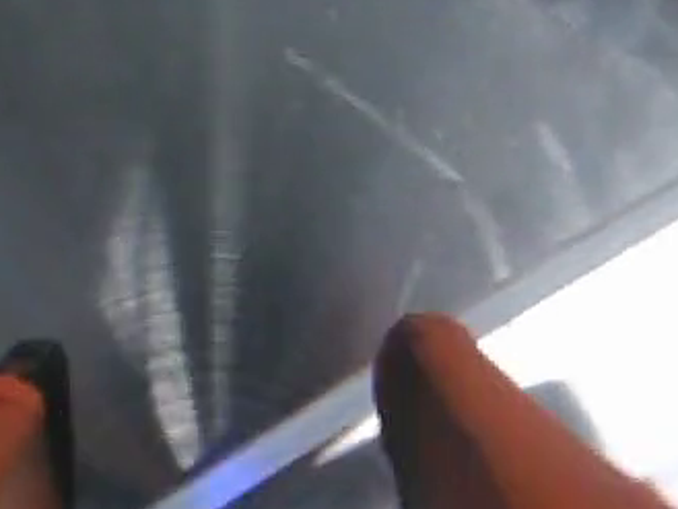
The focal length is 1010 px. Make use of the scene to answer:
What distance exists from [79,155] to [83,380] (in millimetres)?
36

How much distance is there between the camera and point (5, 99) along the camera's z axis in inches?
6.32

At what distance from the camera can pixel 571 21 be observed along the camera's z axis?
0.564ft

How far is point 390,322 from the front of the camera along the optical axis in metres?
0.17

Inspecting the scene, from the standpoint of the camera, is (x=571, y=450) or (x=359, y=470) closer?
(x=571, y=450)

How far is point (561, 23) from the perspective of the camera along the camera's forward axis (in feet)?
0.56

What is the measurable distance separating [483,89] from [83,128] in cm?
6.7

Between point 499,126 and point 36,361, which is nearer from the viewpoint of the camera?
point 36,361

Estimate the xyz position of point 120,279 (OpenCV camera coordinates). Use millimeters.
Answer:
(-36, 4, 165)

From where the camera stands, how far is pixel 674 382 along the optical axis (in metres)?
0.18

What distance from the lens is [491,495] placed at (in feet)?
0.29

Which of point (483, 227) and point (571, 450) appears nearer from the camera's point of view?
point (571, 450)

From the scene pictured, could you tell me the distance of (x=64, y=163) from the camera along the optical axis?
0.16 meters

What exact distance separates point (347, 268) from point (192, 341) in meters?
0.03

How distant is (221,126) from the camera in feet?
0.55

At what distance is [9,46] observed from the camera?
160 millimetres

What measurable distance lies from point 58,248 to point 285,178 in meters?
0.04

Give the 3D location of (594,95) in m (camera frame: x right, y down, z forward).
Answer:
(0.042, -0.027, 0.173)

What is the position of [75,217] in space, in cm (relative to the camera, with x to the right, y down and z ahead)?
(-4.3, -0.6, 16.3)

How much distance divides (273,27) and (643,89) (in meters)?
0.06

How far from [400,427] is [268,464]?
5.8cm
